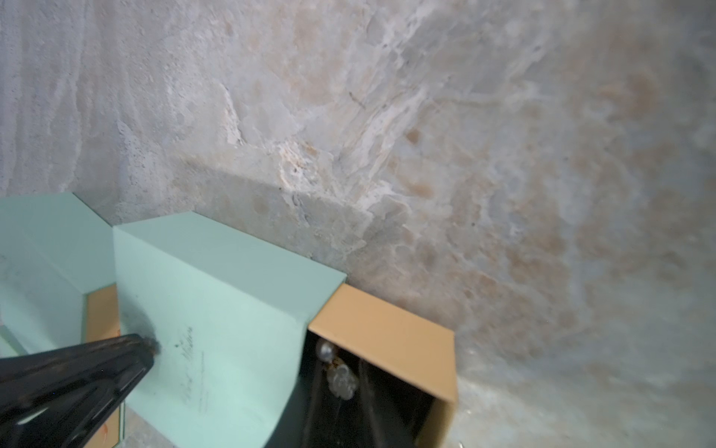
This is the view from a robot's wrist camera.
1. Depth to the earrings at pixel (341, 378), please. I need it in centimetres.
I'd estimate 8.9 cm.
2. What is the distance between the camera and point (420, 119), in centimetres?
Roughly 8.6 cm from the viewpoint.
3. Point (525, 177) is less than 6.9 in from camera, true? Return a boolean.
True
